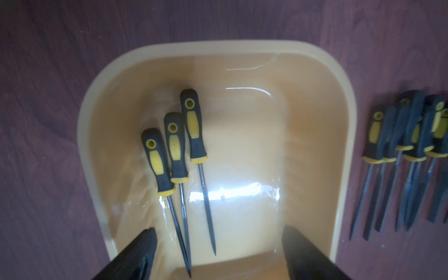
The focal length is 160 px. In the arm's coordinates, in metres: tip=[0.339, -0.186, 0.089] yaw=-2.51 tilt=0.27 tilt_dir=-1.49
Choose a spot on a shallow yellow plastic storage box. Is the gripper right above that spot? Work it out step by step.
Shallow yellow plastic storage box: pixel (274, 89)
Spot straight below the gripper: (211, 176)
Gap right in the image ~ 0.062 m
Gap up in the image ~ 0.082 m
Image right, in the arm's axes = (cos(yaw), sin(yaw)) = (cos(-2.51), sin(-2.51)) = (-0.807, -0.590)
Image up, in the arm's axes = (-sin(yaw), cos(yaw)) = (0.590, -0.807)
Move = gap right * image right + gap up * image up = 0.062 * (-0.807, -0.590) + 0.082 * (0.590, -0.807) = (-0.002, -0.103) m
New position = tip + move = (0.339, -0.186) + (-0.002, -0.103) = (0.337, -0.289) m
Length of the move = sqrt((-0.002)**2 + (-0.103)**2) = 0.103 m
Lined up (within 0.02 m)? 0.103 >= 0.02, so no
